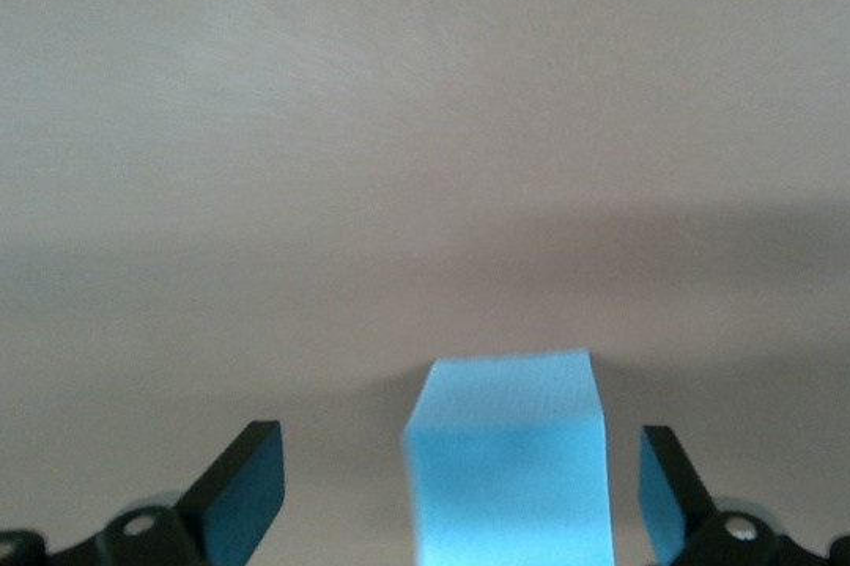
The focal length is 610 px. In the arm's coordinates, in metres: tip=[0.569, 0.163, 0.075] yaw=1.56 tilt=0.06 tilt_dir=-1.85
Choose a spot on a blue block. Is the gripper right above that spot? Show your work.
Blue block: pixel (507, 467)
Spot straight below the gripper: (472, 418)
Gap right in the image ≈ 0.010 m
Gap up in the image ≈ -0.012 m
Image right, in the arm's axes = (cos(yaw), sin(yaw)) = (cos(1.56), sin(1.56)) = (0.011, 1.000)
Image up, in the arm's axes = (-sin(yaw), cos(yaw)) = (-1.000, 0.011)
Move = gap right × image right + gap up × image up = 0.010 × (0.011, 1.000) + (-0.012) × (-1.000, 0.011) = (0.012, 0.010) m
Goal = tip + move = (0.569, 0.163) + (0.012, 0.010) = (0.581, 0.173) m
Length of the move = √(0.012² + 0.010²) = 0.016 m
Lined up (within 0.02 m)? 0.016 < 0.02, so yes
